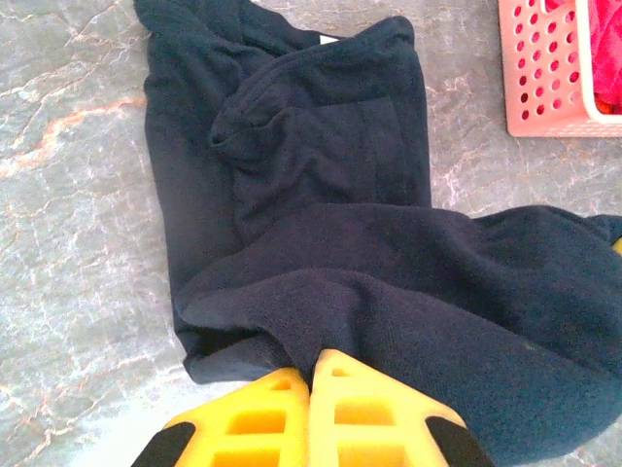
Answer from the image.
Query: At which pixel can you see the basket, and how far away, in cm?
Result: <544, 68>, 30.8 centimetres
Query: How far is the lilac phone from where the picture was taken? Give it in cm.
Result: I don't see the lilac phone anywhere in the frame.
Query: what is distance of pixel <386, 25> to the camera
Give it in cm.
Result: Pixel <386, 25> sits about 27.2 centimetres away.
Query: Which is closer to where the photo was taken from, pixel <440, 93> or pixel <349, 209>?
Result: Closer: pixel <349, 209>
